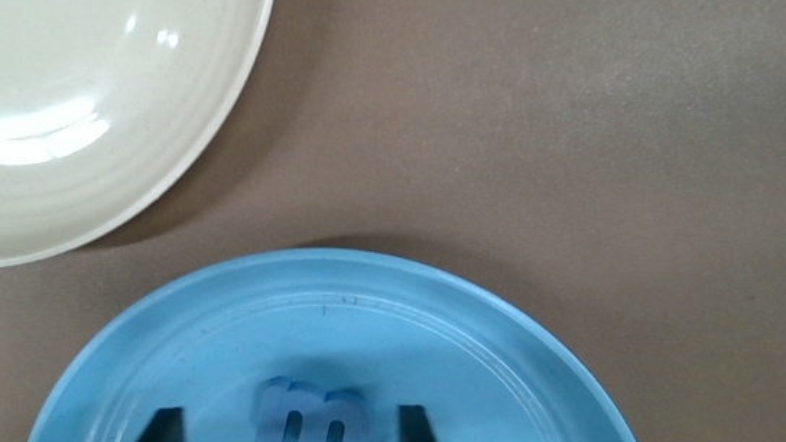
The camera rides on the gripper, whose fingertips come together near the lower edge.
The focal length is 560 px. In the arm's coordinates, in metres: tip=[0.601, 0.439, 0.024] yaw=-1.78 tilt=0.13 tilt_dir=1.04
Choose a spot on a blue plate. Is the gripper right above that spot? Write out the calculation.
Blue plate: pixel (383, 330)
Where the gripper would land: (298, 411)
Error right in the image ~ 0.027 m
Error up in the image ~ 0.026 m
Image right, in the arm's axes = (cos(yaw), sin(yaw)) = (cos(-1.78), sin(-1.78)) = (-0.208, -0.978)
Image up, in the arm's axes = (-sin(yaw), cos(yaw)) = (0.978, -0.208)
Move = error right * image right + error up * image up = 0.027 * (-0.208, -0.978) + 0.026 * (0.978, -0.208) = (0.020, -0.032) m
New position = tip + move = (0.601, 0.439) + (0.020, -0.032) = (0.621, 0.407) m
Length of the move = sqrt(0.020**2 + (-0.032)**2) = 0.038 m
Lined up (within 0.02 m)? 0.038 >= 0.02, so no
